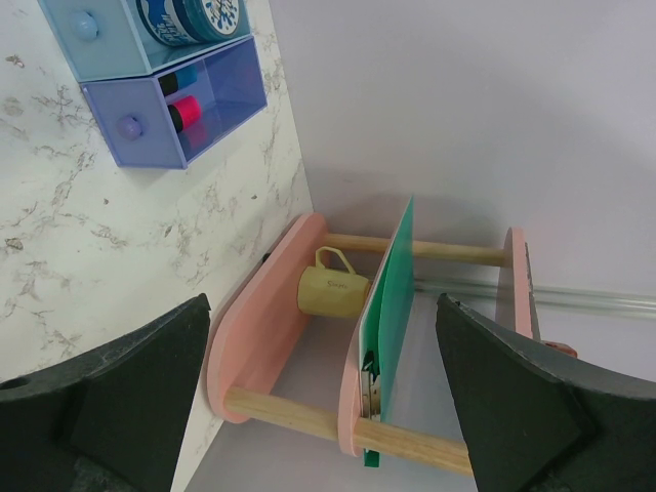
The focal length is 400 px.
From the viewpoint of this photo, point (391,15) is 53.9 cm away.
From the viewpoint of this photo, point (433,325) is 71.5 cm away.
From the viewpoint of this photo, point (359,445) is 43.4 cm away.
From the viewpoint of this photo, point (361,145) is 66.6 cm away.
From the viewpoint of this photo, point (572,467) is 6.8 cm away.
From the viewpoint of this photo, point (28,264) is 29.3 cm away.
